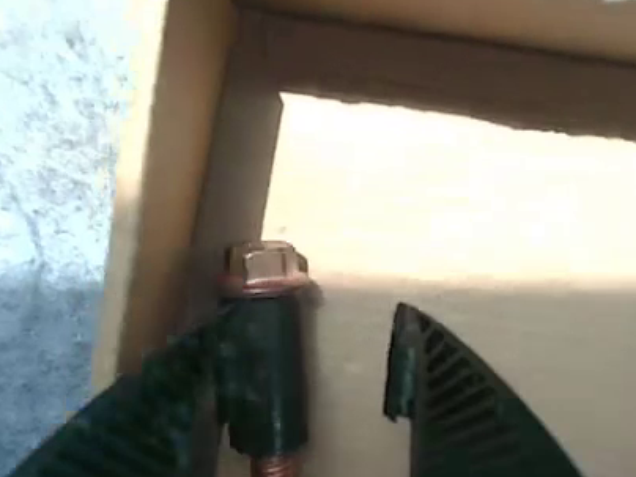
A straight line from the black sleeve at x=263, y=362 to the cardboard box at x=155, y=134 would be 52 mm long.
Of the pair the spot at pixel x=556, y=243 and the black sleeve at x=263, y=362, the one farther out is the spot at pixel x=556, y=243.
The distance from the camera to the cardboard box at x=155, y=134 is 115 mm.
